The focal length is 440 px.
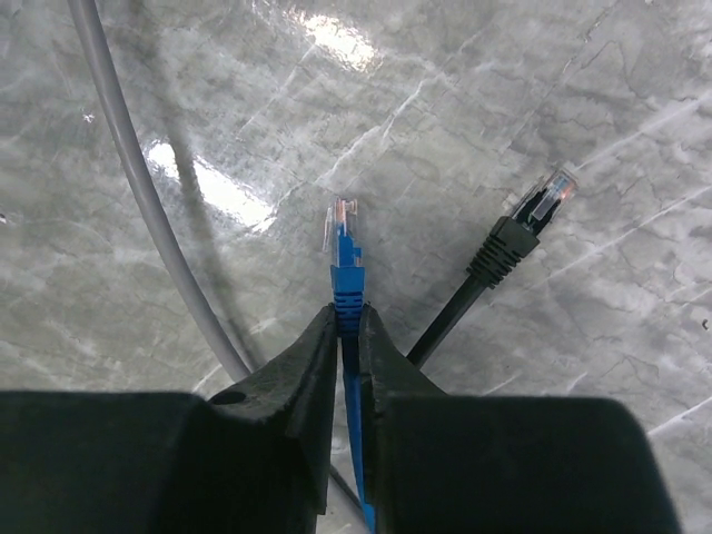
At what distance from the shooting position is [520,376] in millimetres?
162

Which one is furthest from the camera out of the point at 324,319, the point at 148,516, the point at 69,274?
the point at 69,274

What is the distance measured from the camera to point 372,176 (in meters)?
0.143

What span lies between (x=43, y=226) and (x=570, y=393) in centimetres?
19.6

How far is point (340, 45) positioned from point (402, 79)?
0.070ft

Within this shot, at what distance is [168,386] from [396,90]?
13.2cm

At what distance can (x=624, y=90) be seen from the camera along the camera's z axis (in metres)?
0.137

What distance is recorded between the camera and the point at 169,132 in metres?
0.139

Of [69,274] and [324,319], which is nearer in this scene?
[324,319]

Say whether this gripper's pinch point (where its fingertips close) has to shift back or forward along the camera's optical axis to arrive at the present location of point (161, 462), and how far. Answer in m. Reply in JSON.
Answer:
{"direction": "back", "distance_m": 0.115}

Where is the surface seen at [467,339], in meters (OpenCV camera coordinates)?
(0.037, 0.027, 0.158)

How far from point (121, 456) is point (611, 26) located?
16.2 centimetres

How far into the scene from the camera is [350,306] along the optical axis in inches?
5.40

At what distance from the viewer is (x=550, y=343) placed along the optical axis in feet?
0.520

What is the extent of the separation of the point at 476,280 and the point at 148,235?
11.1 centimetres

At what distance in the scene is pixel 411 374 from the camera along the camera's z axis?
8.8cm

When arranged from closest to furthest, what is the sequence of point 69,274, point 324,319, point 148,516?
point 148,516
point 324,319
point 69,274

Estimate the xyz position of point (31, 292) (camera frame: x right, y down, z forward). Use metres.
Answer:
(-0.117, 0.010, 0.152)

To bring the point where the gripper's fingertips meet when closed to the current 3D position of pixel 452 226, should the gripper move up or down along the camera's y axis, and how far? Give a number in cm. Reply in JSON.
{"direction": "up", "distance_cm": 3.1}

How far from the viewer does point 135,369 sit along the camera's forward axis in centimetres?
16.0

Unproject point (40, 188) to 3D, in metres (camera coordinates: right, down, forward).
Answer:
(-0.107, -0.025, 0.143)

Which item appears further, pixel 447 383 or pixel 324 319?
pixel 447 383

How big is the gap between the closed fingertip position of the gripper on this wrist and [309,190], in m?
0.045

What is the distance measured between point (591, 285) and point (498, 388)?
50 mm

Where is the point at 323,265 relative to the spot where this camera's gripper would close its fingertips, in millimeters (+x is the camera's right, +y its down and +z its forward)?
(-9, -18, 1)

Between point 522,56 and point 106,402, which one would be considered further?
point 522,56

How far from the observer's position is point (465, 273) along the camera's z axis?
15.1 centimetres
